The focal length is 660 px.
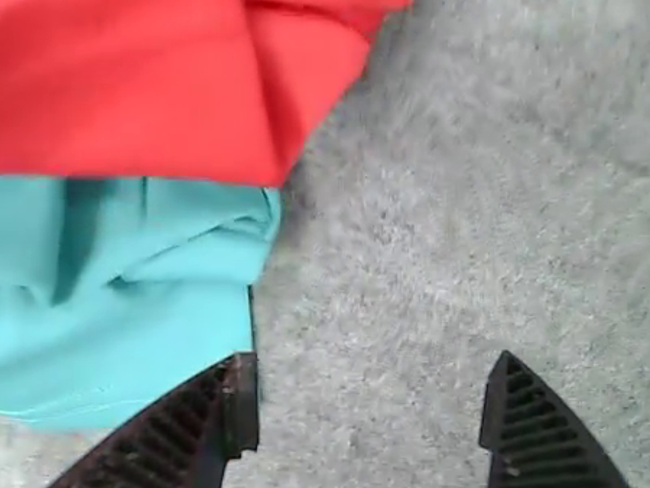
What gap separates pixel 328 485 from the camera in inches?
9.45

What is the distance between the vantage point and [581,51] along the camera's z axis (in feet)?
0.660

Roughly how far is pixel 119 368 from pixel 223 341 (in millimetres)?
35

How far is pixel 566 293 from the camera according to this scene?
0.736 ft

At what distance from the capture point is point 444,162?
208mm

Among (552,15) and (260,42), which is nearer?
(260,42)

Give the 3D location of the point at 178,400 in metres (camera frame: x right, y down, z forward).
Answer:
(-0.025, 0.027, 0.111)

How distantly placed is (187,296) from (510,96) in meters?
0.118

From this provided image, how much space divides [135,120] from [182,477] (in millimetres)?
70

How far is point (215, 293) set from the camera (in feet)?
0.692

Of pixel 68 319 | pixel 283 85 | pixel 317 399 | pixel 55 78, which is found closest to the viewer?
pixel 55 78

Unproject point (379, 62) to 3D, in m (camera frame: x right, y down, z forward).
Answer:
(0.016, -0.054, 0.197)

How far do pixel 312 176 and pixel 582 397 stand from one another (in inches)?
4.91

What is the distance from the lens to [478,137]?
207 millimetres

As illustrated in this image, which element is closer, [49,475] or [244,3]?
[244,3]

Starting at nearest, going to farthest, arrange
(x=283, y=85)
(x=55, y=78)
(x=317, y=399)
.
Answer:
(x=55, y=78)
(x=283, y=85)
(x=317, y=399)

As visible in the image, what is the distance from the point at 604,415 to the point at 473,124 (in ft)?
0.383

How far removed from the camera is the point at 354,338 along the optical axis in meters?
0.224

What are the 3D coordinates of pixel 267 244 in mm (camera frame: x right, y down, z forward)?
(-16, 0, 188)

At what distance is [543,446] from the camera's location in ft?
0.337

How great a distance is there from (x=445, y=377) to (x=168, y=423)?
0.144 m

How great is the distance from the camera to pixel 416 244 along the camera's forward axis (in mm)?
215

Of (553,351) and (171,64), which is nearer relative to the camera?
(171,64)
